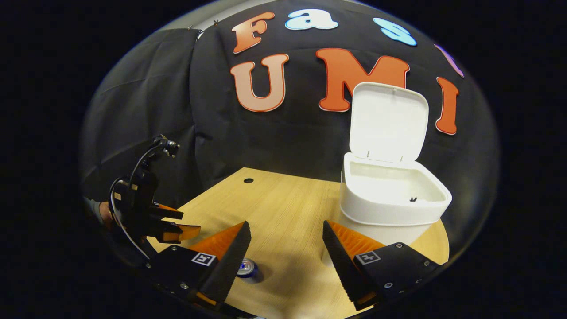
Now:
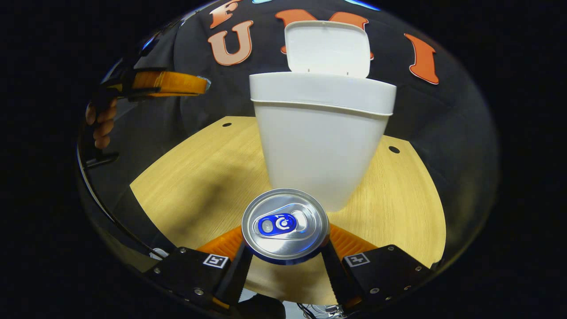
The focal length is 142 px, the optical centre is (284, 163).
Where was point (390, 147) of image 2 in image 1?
hidden
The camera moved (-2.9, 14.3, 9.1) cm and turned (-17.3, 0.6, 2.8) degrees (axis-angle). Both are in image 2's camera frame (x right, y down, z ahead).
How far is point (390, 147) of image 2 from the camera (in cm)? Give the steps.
Same point in image 1: hidden, so can't triangulate
Depth ≈ 47.2 cm
